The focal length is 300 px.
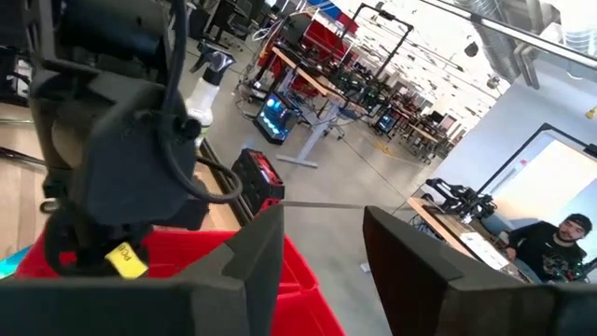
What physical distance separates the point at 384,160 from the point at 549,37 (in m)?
2.96

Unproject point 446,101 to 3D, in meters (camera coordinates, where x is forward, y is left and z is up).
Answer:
(4.892, -2.433, 1.053)

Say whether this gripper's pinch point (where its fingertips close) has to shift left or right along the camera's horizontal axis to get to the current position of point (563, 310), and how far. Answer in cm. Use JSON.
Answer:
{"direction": "right", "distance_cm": 2.2}

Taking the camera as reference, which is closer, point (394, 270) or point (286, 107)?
point (394, 270)

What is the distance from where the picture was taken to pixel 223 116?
3.53m

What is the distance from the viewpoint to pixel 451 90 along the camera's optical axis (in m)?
4.83

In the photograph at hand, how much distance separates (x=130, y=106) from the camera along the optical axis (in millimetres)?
154

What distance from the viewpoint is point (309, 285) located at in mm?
398

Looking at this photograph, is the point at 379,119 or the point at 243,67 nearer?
the point at 243,67

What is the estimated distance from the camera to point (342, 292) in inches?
86.83

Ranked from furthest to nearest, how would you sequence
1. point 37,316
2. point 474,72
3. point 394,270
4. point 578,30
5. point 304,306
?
point 474,72 → point 578,30 → point 304,306 → point 394,270 → point 37,316

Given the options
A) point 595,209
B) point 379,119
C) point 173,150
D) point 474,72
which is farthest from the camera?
point 379,119

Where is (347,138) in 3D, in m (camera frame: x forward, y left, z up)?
(5.743, -0.966, 0.523)

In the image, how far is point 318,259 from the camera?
237.0 cm

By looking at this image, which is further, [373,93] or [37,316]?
[373,93]

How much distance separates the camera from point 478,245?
2.17 meters

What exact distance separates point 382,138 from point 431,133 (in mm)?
1021

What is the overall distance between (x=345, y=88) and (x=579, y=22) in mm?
2048

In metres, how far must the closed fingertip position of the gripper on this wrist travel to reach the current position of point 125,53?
0.17

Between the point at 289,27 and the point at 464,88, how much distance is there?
2.89m

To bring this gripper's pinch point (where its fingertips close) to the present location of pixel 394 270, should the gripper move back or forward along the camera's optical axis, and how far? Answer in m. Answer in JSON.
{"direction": "back", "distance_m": 0.028}

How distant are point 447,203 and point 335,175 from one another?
159.8cm

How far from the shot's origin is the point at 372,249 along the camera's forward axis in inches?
3.76

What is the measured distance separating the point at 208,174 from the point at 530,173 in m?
3.96

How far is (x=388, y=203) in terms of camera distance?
13.864 ft

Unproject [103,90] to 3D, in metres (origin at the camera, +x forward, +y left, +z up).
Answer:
(0.163, 0.105, 0.041)

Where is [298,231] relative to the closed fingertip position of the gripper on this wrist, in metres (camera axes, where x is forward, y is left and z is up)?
(2.419, -0.011, -0.520)
